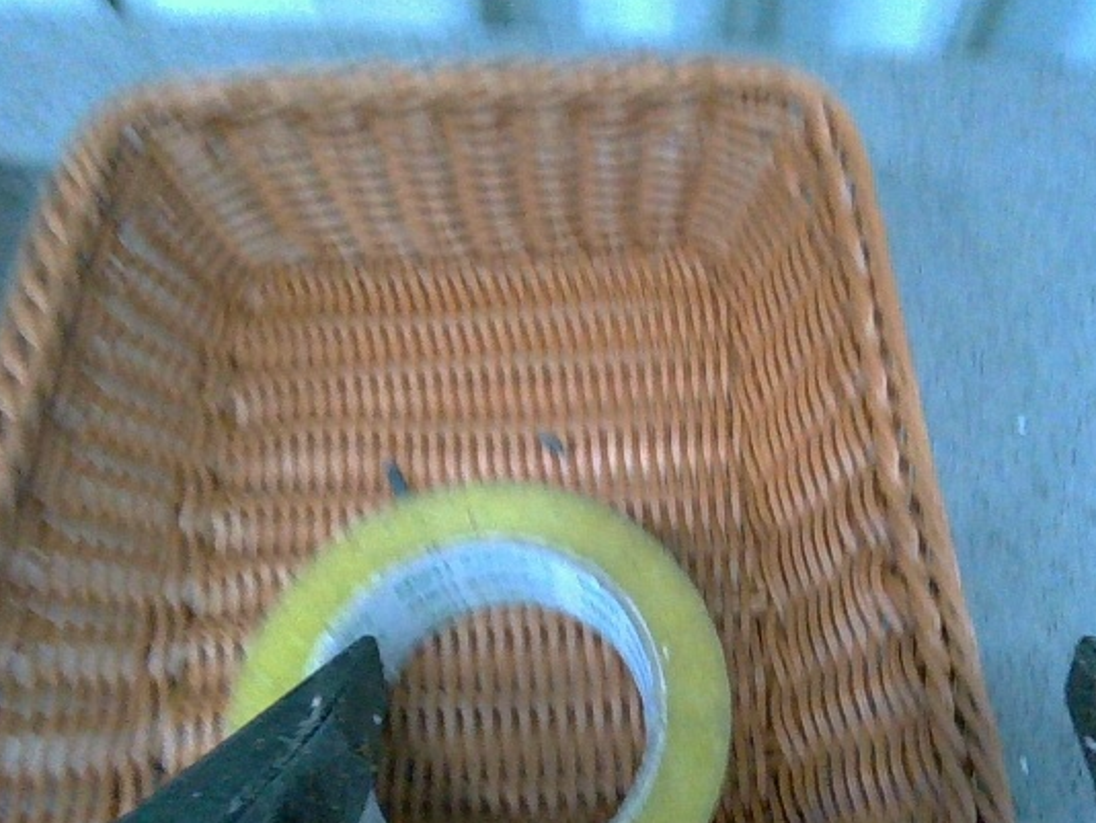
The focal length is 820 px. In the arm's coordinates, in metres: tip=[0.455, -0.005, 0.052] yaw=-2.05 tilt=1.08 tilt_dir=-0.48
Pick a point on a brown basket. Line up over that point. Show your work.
Brown basket: pixel (604, 282)
Spot straight below the gripper: (678, 786)
Offset right in the picture ≈ -0.022 m
Offset up in the picture ≈ 0.176 m
Picture right, in the arm's axes = (cos(yaw), sin(yaw)) = (cos(-2.05), sin(-2.05)) = (-0.461, -0.887)
Picture up, in the arm's axes = (-sin(yaw), cos(yaw)) = (0.887, -0.461)
Move = offset right * picture right + offset up * picture up = -0.022 * (-0.461, -0.887) + 0.176 * (0.887, -0.461) = (0.166, -0.062) m
New position = tip + move = (0.455, -0.005) + (0.166, -0.062) = (0.621, -0.067) m
Distance to move = sqrt(0.166^2 + (-0.062)^2) = 0.177 m
Lined up to begin with (within 0.02 m)? 0.177 >= 0.02, so no
